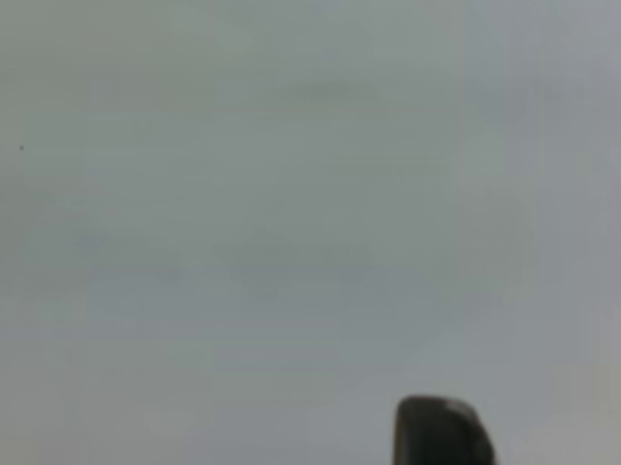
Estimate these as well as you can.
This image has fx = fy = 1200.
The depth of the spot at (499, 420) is 48.9 cm.
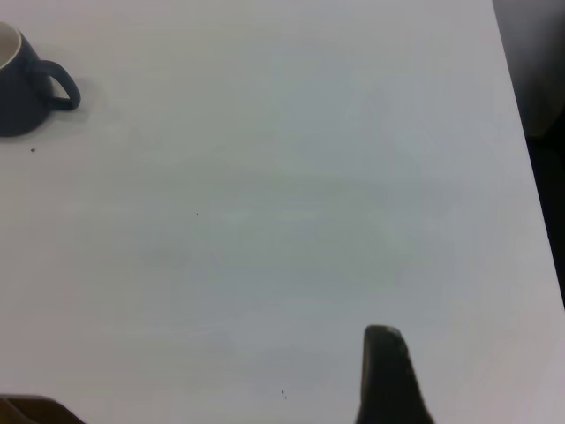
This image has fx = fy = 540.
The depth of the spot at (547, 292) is 49.7 cm.
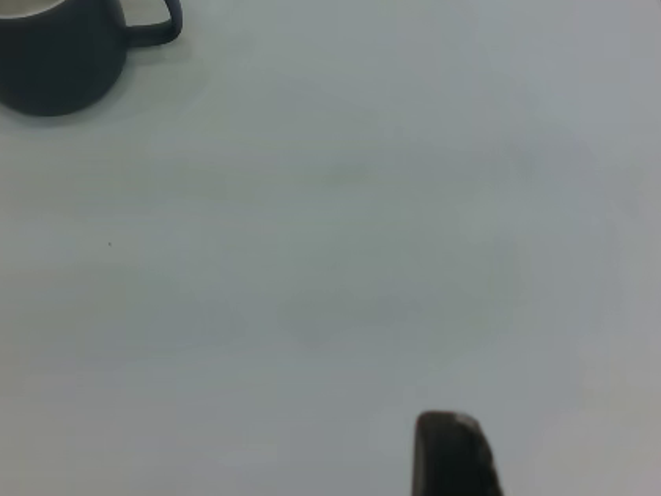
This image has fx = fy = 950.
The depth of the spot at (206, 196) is 53.9 cm.
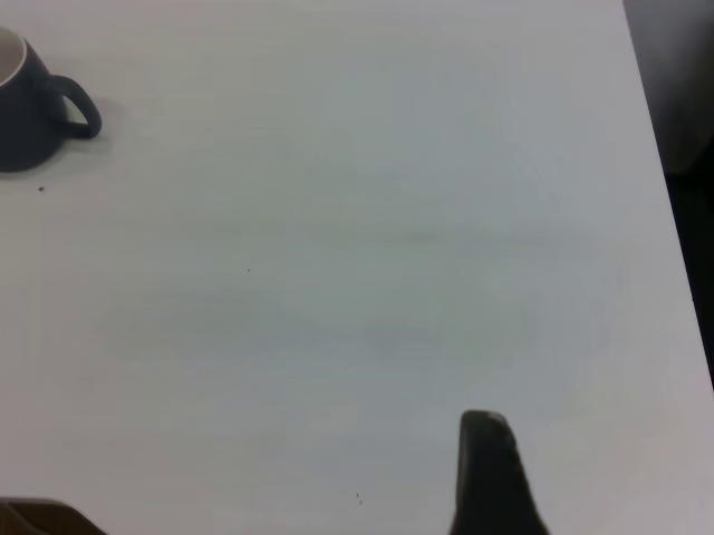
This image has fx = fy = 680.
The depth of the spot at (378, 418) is 47.4 cm.
